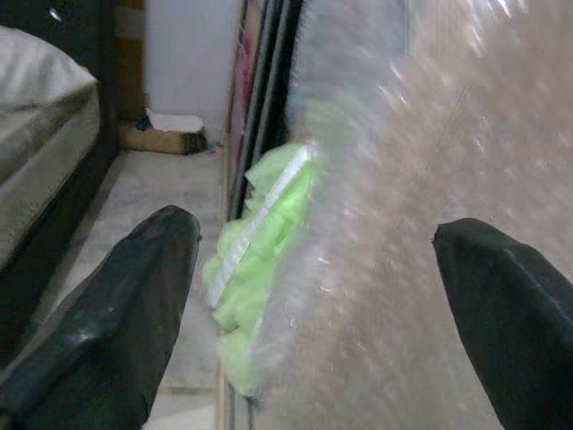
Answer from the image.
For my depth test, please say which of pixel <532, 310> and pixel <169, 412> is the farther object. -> Pixel <169, 412>
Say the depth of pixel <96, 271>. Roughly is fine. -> 7 cm
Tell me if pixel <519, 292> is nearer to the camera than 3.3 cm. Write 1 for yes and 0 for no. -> 0
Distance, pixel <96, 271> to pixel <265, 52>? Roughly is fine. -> 91 cm
